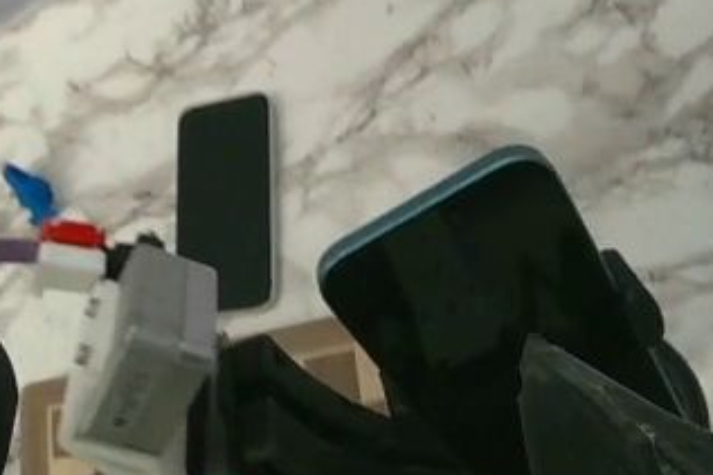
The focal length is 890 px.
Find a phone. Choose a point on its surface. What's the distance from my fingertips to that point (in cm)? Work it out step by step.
Where the fingertips would meet: pixel (264, 365), depth ≈ 14.9 cm
Phone: pixel (228, 140), depth ≈ 58.3 cm
Forward = object depth - fingertip depth = 58.3 - 14.9 = 43.4 cm
Right of the fingertips ≈ -4.2 cm
Down from the fingertips ≈ -9.0 cm
Straight-line distance = √(forward² + right² + down²) = √(43.4² + (-4.2)² + (-9.0)²) = 44.5 cm
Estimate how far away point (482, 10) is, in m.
0.55
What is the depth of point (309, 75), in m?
0.58
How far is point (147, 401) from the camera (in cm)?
23.0
